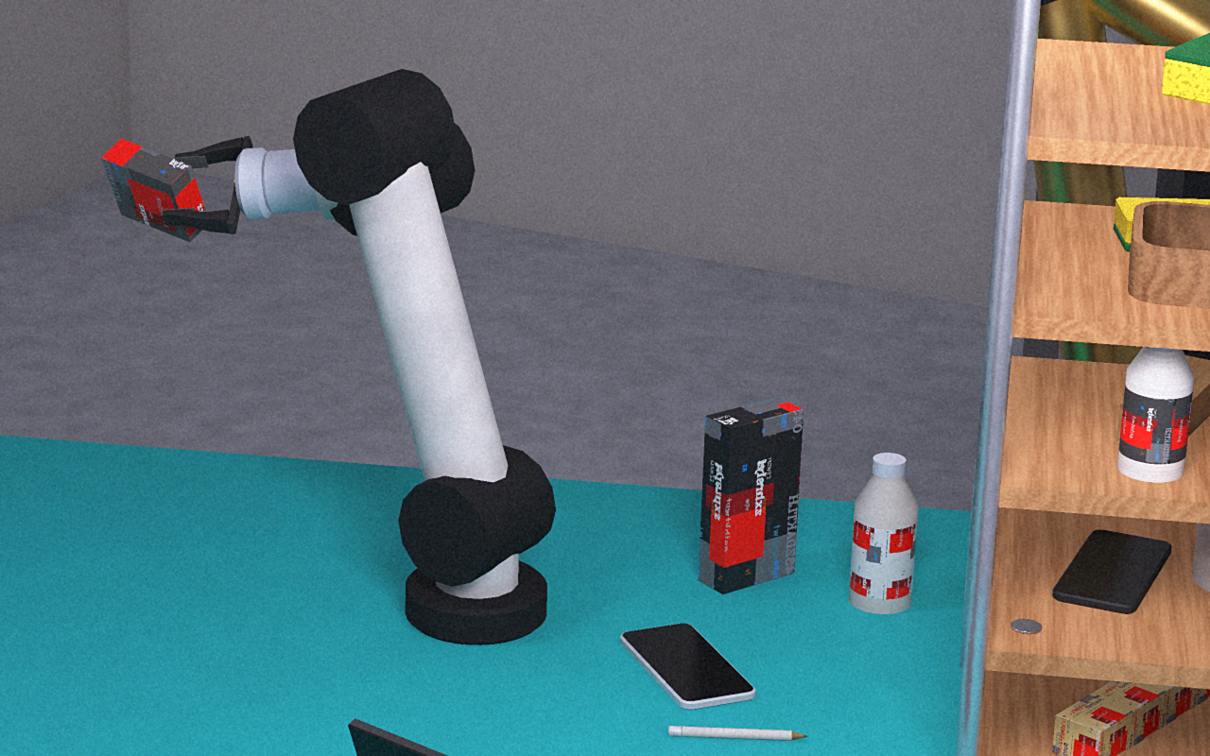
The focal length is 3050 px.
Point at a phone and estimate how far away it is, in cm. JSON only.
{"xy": [1112, 572], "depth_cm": 251.4}
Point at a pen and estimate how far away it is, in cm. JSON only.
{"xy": [734, 733], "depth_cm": 256.9}
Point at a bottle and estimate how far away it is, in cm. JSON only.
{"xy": [884, 540], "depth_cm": 278.5}
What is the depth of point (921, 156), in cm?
549.0
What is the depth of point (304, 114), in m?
2.653
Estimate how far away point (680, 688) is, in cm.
264.0
